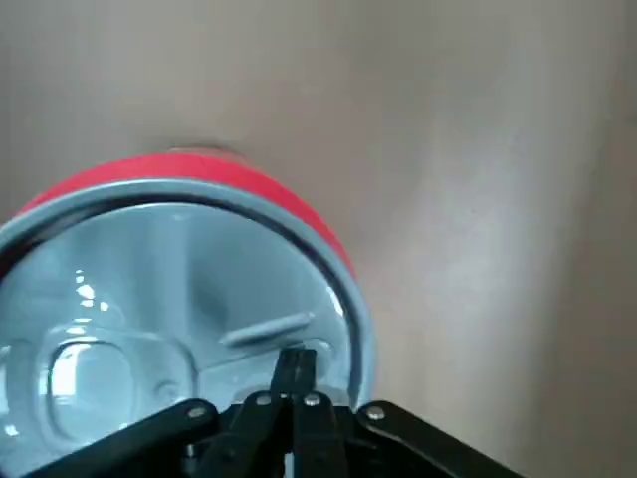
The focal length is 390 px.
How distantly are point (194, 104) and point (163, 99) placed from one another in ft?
0.08

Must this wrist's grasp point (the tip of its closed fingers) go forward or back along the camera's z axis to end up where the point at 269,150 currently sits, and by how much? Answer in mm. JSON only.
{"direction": "forward", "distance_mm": 188}

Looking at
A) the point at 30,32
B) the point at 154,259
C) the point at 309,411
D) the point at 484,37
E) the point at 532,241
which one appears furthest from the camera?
the point at 532,241

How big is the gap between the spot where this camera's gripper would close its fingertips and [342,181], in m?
0.24

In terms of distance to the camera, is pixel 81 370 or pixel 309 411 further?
pixel 81 370

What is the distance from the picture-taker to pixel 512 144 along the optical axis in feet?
1.31

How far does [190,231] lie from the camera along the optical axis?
0.457 feet

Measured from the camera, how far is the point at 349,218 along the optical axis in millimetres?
376

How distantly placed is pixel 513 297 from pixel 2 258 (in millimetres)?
461

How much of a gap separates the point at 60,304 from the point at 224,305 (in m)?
0.06

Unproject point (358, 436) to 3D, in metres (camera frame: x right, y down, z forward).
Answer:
(0.010, 0.051, 0.102)

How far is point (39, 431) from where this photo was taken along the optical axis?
14.6 centimetres

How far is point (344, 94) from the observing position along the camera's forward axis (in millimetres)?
348

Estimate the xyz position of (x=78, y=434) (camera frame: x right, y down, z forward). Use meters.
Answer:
(-0.095, 0.074, 0.150)

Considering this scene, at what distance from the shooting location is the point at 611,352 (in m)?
0.50

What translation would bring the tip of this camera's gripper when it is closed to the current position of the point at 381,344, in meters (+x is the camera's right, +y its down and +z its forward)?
(0.075, 0.057, 0.262)

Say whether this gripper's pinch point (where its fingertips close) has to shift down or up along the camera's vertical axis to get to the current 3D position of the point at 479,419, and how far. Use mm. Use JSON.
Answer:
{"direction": "down", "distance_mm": 168}

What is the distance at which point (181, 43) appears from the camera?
0.31m

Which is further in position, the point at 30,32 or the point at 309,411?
the point at 30,32

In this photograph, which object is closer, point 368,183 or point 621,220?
point 368,183

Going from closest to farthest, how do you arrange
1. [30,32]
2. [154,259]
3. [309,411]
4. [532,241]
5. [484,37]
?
1. [309,411]
2. [154,259]
3. [30,32]
4. [484,37]
5. [532,241]

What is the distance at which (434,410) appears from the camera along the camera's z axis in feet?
1.50

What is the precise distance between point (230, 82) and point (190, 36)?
45mm

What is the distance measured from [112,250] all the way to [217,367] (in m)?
0.06

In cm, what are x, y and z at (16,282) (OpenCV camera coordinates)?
(-10.8, 1.3, 13.6)

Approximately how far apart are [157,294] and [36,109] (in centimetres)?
25.3

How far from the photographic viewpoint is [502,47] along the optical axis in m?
0.37
